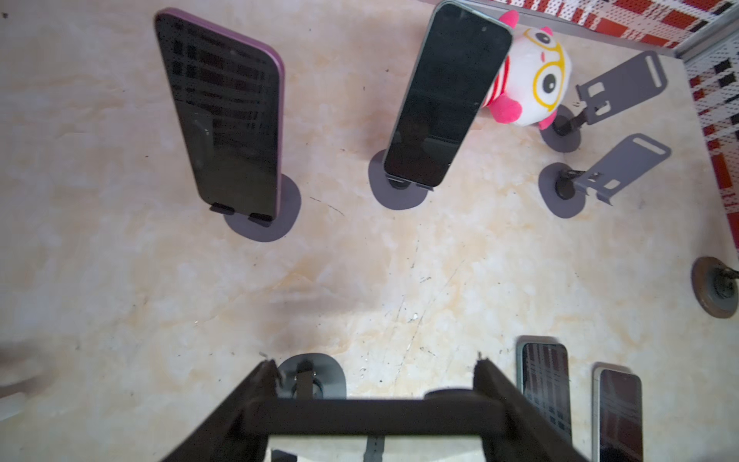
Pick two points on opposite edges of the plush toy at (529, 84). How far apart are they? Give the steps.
Real size ≈ 12.2 cm
Edge pixels: (513, 123), (552, 34)
Size in pixels = sqrt((552 - 513)^2 + (123 - 34)^2) = 97 px
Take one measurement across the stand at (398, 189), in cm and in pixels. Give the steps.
Real size ≈ 8.1 cm
Edge pixels: (368, 166), (417, 205)
Size in pixels = sqrt((417 - 368)^2 + (205 - 166)^2) = 63 px
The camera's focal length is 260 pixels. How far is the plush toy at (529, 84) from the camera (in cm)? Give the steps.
Depth = focal length * real size / size in pixels = 260 * 12.2 / 97 = 32.7 cm
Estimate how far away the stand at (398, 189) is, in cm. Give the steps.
Depth = focal length * real size / size in pixels = 260 * 8.1 / 63 = 33.4 cm
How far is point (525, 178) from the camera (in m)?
0.40
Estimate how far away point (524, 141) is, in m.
0.41
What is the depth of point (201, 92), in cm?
16.8
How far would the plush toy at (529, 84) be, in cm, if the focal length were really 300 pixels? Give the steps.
Depth = focal length * real size / size in pixels = 300 * 12.2 / 97 = 37.7 cm
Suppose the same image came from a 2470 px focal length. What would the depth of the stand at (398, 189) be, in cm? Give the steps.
Depth = focal length * real size / size in pixels = 2470 * 8.1 / 63 = 317.6 cm
